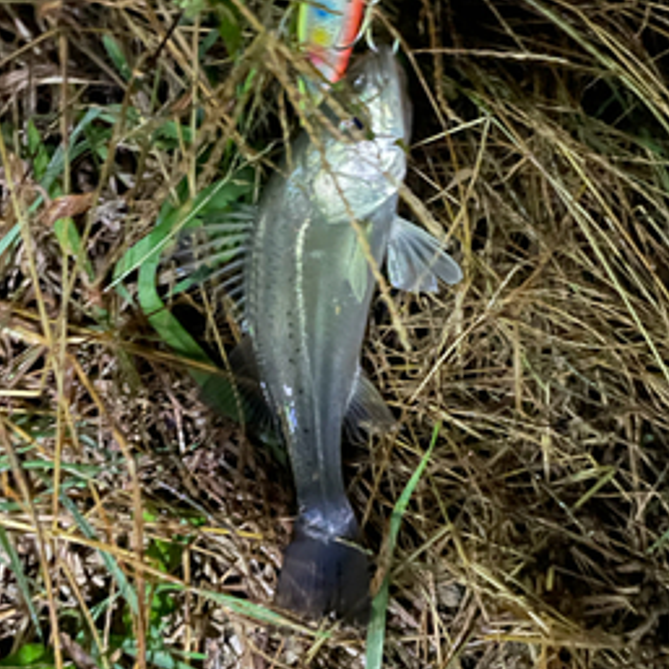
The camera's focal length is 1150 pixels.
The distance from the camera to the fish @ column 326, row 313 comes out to 57.0 cm.
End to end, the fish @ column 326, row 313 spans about 27.8 cm.
